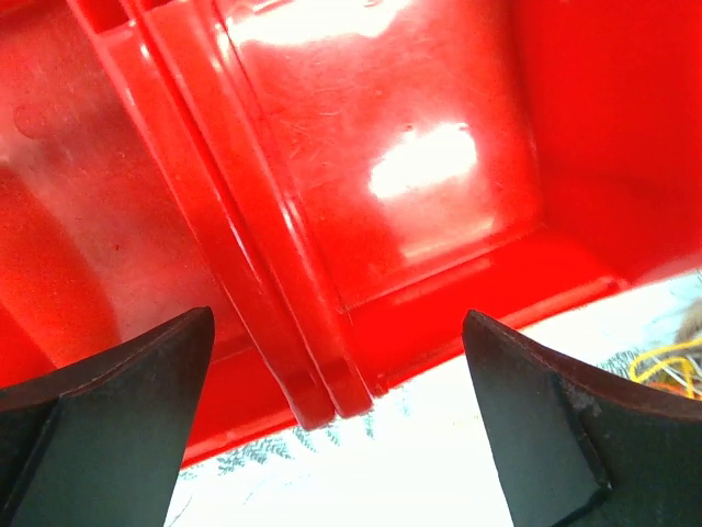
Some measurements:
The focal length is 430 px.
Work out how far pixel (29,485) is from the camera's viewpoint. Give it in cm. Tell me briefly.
Approximately 6.4 cm.

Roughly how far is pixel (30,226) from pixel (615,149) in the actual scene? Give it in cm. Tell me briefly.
It's about 20.8 cm.

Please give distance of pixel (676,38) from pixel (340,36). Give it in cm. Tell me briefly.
The distance is about 9.7 cm.

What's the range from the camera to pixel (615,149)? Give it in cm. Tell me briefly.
About 14.2 cm.

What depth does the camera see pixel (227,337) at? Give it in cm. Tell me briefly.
The depth is 18.9 cm.

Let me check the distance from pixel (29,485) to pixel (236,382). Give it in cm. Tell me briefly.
Somewhere around 11.8 cm.

